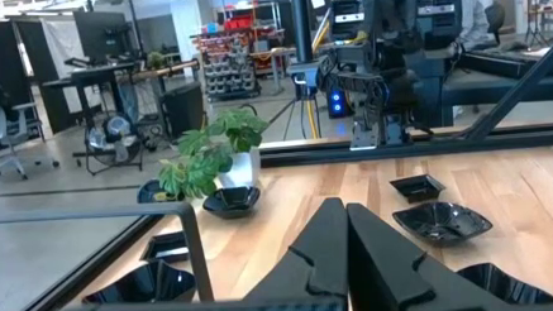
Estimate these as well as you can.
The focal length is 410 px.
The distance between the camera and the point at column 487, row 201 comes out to 0.49m.
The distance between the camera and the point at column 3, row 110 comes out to 3.63m.
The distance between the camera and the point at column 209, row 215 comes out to 0.59m.
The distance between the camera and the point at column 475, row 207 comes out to 0.48m.
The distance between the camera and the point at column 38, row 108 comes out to 3.99m.
